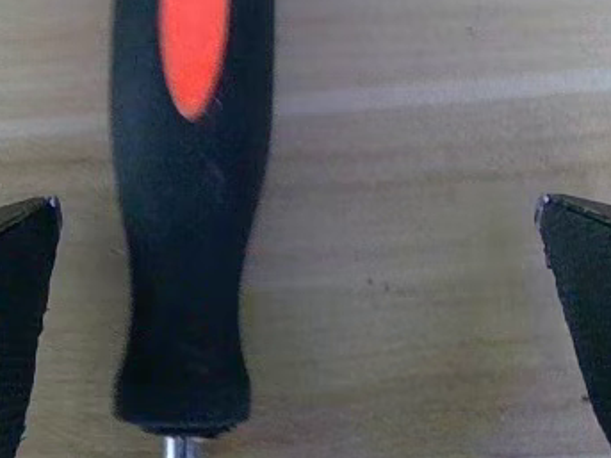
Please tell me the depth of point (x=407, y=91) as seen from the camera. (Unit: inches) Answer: 4.6
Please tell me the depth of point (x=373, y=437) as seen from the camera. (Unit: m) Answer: 0.109
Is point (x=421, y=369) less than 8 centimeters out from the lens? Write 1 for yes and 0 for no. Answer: 0
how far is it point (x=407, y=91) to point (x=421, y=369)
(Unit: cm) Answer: 4.5
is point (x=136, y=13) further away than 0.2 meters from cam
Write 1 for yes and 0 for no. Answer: 0
